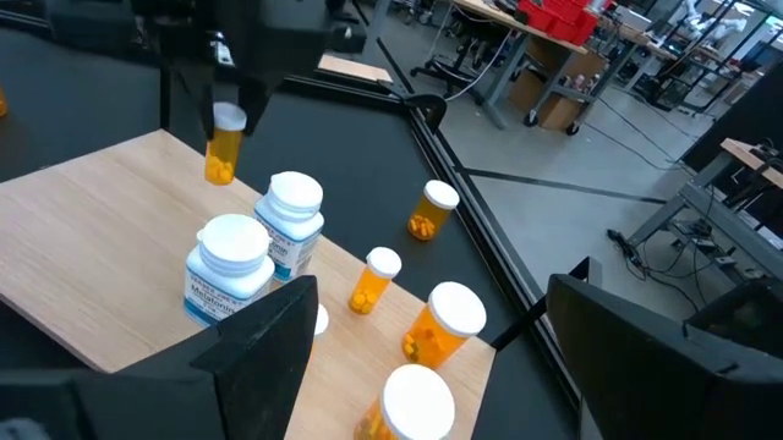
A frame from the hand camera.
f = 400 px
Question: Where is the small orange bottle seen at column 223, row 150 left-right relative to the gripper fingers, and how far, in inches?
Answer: left 5.5

